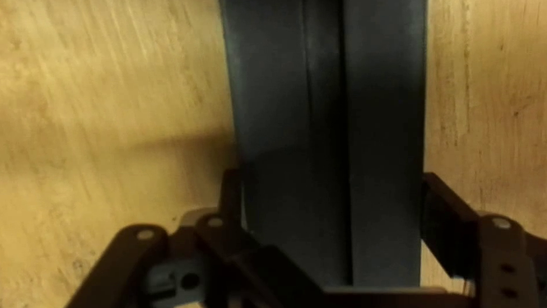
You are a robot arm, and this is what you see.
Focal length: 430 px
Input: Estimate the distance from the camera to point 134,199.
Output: roughly 17 centimeters
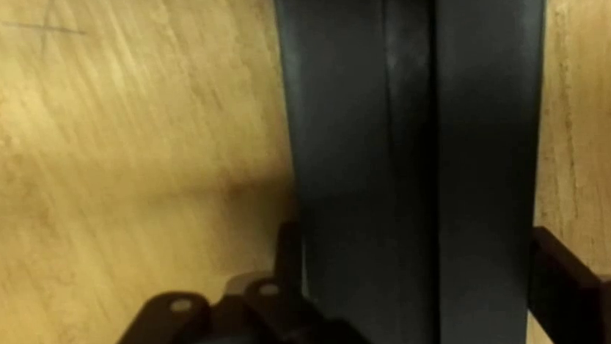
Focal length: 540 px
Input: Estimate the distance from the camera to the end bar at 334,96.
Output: roughly 14 centimeters
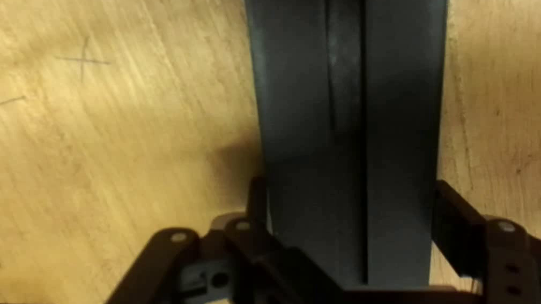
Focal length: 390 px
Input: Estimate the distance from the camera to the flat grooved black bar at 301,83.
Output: roughly 14 centimeters
